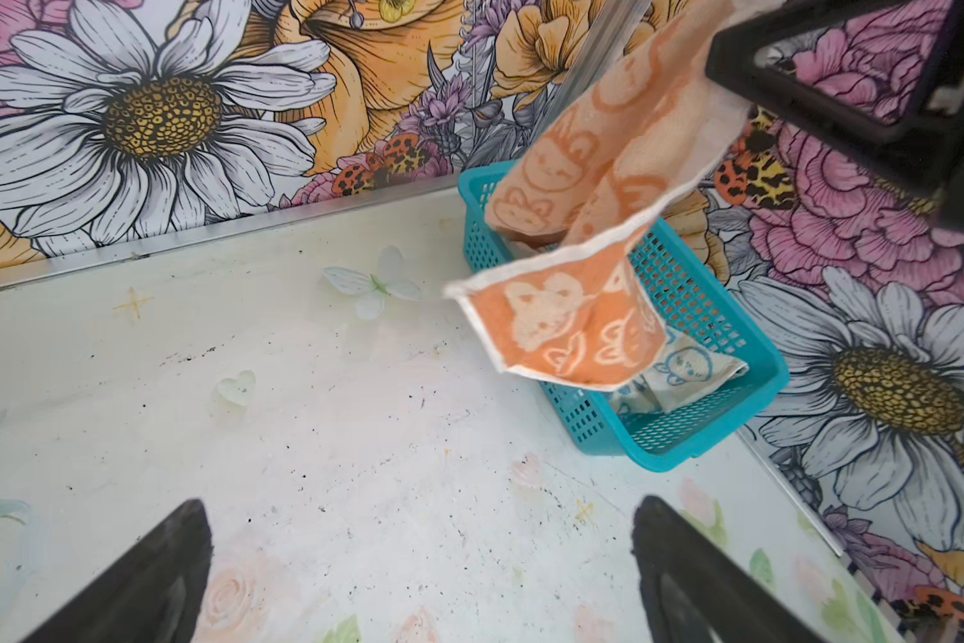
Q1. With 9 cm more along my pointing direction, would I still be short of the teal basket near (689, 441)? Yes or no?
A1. yes

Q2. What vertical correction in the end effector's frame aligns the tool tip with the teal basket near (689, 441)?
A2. down by 7.9 in

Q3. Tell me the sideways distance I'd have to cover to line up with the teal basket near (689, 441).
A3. right by 9.3 in

